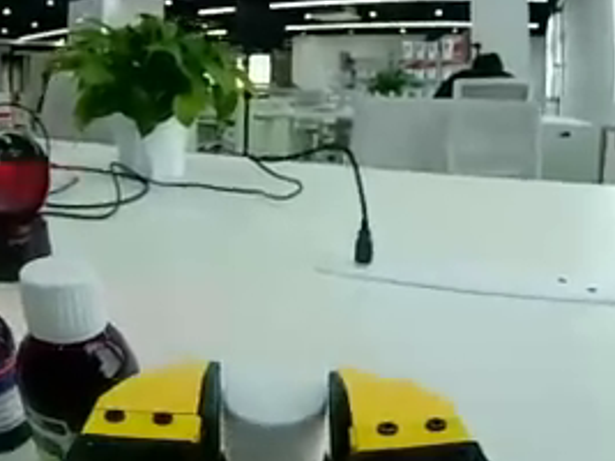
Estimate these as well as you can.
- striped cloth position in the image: Not in frame.
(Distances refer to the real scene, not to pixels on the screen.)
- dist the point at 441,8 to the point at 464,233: 497 centimetres.
